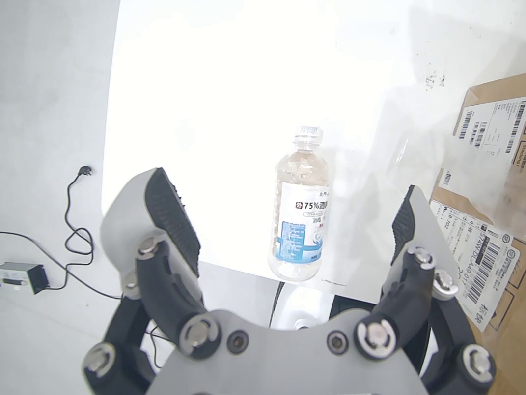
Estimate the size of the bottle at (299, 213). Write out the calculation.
True span ≈ 17.8 cm
Opposite edges: (294, 281), (306, 126)
Apparent span = sqrt((306 - 294)^2 + (281 - 126)^2) = 155 px
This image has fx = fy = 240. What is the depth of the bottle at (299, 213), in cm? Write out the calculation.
Distance = focal length * true span / apparent span = 240 * 17.8 / 155 = 27.6 cm
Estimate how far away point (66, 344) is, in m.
1.150
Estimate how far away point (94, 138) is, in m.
0.957
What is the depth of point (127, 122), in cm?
31.6
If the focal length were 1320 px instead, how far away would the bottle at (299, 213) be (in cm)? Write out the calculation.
Distance = focal length * true span / apparent span = 1320 * 17.8 / 155 = 151.6 cm
